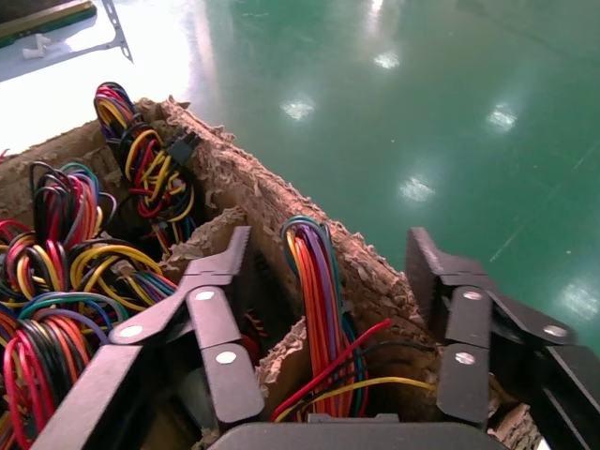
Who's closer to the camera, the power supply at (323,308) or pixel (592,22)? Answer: power supply at (323,308)
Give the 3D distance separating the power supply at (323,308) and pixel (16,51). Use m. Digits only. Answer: 1.63
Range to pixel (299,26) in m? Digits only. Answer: 2.38
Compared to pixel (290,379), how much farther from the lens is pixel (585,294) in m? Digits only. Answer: 1.05
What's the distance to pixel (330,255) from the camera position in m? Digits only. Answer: 0.17
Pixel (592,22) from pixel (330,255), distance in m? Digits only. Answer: 2.83
